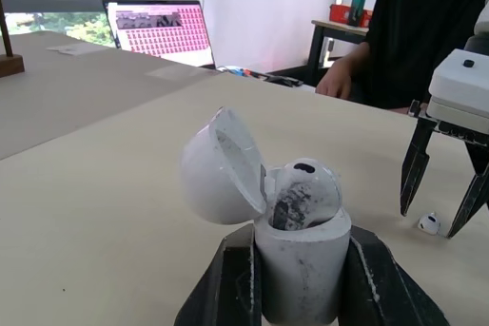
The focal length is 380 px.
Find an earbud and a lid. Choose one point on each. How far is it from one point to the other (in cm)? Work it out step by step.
Earbud: at (308, 193), depth ≈ 7.5 cm
Lid: at (222, 161), depth ≈ 6.6 cm
Gap in the image plane ≈ 1.7 cm
Depth gap = 7.5 − 6.6 = 0.9 cm
Distance = √(gap in the image plane² + depth gap²) = √(1.7² + 0.9²) = 1.9 cm
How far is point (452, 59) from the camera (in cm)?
21.5
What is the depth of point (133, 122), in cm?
37.8
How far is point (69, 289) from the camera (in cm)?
18.4
